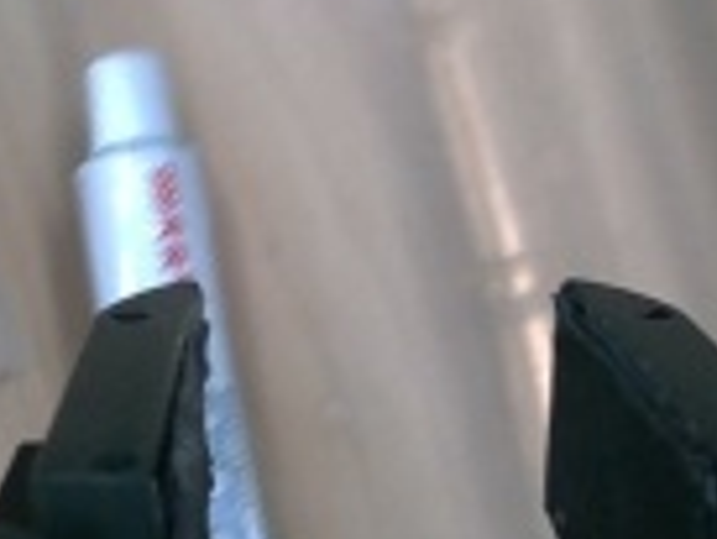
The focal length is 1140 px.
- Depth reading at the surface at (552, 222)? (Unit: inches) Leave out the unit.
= 8.6
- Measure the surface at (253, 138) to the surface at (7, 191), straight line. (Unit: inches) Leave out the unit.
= 1.8
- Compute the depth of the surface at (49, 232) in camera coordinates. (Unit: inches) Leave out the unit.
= 7.9
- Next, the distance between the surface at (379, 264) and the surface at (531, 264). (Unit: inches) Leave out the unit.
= 1.1
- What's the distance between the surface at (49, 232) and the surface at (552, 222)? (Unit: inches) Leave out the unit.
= 3.7
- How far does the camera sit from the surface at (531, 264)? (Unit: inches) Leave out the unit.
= 8.5
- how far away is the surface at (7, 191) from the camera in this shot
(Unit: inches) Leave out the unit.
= 7.9
